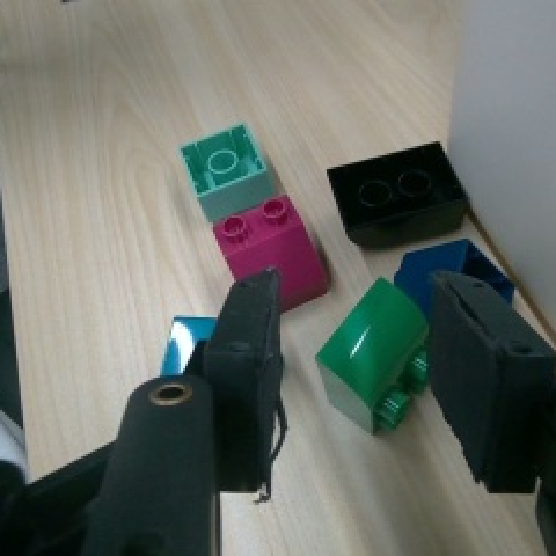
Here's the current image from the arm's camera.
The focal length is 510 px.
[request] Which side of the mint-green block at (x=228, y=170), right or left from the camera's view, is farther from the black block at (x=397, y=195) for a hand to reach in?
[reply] Left
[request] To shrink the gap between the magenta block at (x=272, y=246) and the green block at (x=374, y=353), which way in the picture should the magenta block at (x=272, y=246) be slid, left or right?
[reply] Right
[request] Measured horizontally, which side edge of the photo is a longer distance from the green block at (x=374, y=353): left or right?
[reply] Left
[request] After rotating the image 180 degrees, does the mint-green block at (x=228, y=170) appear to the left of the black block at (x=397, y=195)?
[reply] No
